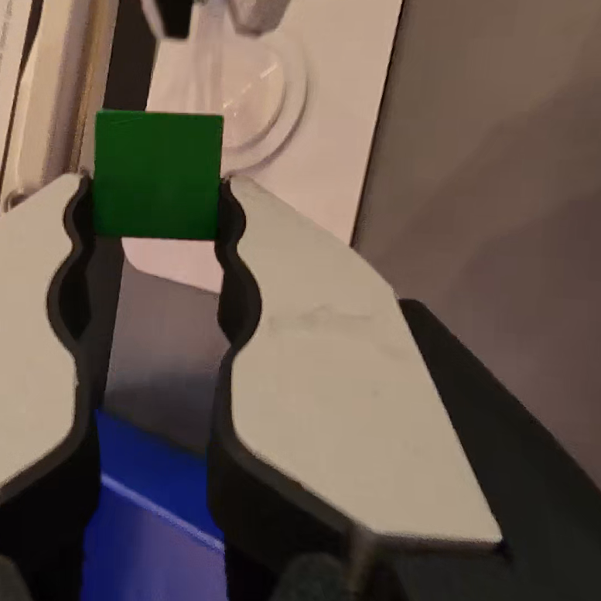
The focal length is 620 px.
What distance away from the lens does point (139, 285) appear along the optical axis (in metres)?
0.401

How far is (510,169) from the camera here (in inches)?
11.48

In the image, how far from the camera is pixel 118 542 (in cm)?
39.4

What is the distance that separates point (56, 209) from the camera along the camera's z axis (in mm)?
105

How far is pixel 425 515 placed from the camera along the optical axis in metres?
0.071

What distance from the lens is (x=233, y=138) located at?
353 mm

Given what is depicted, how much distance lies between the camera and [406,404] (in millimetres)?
83

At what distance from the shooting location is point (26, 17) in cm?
19.9

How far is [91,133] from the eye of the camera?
21.2 cm
